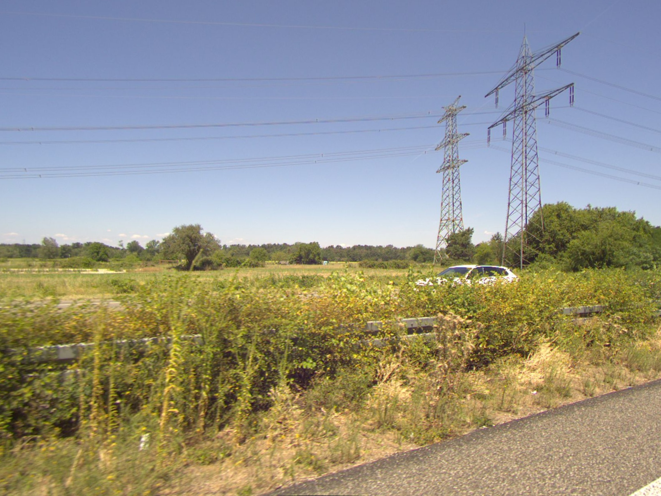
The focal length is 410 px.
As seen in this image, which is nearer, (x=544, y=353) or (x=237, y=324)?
(x=237, y=324)

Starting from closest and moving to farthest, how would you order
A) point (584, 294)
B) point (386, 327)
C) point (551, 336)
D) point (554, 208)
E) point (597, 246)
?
point (386, 327) → point (551, 336) → point (584, 294) → point (597, 246) → point (554, 208)

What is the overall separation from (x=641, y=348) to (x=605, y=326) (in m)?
0.54

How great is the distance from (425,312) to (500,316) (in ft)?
3.97

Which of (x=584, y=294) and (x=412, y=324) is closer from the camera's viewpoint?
(x=412, y=324)

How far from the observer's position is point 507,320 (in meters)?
5.73

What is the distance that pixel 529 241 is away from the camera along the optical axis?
7669 cm

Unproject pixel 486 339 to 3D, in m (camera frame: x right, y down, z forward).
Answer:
(2.01, 1.13, 5.27)

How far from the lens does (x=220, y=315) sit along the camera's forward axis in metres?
3.30

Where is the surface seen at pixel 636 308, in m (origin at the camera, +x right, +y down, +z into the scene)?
(5.09, 0.98, 6.86)

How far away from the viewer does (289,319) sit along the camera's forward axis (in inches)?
158

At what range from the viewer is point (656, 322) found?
798cm

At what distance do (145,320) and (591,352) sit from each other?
19.9 ft

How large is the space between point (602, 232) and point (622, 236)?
11.9 ft

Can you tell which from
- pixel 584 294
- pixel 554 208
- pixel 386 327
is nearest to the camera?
pixel 386 327

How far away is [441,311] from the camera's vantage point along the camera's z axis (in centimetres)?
512

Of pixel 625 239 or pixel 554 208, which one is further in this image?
pixel 554 208

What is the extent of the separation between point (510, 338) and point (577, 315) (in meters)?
1.93

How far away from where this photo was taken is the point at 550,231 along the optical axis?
7239 cm

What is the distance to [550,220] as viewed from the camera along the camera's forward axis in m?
72.8

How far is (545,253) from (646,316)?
69903 mm

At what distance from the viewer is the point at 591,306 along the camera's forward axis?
6.97 m

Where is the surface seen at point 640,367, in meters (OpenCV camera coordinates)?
(4.05, 1.50, 5.39)
